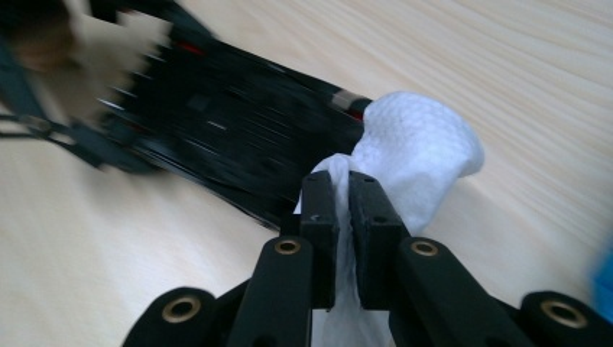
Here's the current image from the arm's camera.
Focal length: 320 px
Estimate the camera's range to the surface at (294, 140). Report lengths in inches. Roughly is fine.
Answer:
5 in
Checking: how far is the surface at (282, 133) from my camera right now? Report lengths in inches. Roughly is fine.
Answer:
5 in
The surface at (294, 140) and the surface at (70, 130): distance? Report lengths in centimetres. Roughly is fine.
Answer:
10 cm
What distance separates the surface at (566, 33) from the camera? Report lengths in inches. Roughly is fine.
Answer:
7 in
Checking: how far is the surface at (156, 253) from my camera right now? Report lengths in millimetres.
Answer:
144 mm
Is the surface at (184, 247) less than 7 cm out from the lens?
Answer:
No
